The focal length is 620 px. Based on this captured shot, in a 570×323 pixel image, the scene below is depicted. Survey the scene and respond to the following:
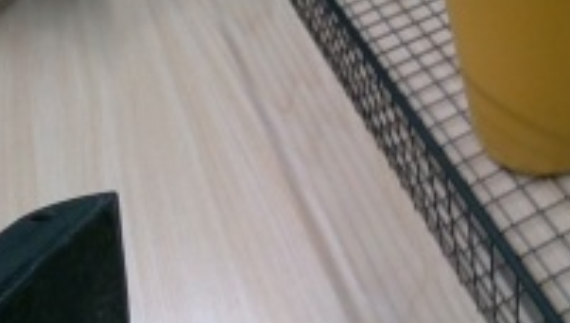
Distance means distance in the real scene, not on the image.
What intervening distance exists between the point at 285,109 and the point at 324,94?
2.1cm

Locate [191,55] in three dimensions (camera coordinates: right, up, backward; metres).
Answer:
(-0.053, 0.062, -0.369)

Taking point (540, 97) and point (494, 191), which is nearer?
point (540, 97)

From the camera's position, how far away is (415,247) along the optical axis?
0.791 feet

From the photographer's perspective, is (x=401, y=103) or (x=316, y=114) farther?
(x=316, y=114)

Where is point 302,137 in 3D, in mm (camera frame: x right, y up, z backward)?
(9, 12, -300)

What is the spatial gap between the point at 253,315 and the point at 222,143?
100 mm

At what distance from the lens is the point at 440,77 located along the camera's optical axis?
0.30 m

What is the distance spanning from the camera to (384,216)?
0.837 ft

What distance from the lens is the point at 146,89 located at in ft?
1.18

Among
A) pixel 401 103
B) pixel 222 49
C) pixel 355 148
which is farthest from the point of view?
pixel 222 49

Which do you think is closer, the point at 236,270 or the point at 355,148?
the point at 236,270

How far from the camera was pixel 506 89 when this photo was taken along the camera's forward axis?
21.0 cm

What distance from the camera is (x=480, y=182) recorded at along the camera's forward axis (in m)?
0.25

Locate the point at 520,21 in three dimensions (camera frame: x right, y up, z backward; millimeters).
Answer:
(72, 43, -181)

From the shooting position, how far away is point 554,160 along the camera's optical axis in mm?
230

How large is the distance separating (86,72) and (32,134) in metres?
0.05

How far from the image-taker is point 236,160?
0.30 metres

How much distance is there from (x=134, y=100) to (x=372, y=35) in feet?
0.45

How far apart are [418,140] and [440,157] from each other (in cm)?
1.8

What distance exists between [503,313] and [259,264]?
0.10 m

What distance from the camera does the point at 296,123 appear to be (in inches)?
12.12

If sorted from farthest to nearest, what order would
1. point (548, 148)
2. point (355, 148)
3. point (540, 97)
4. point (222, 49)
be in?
point (222, 49) > point (355, 148) > point (548, 148) > point (540, 97)
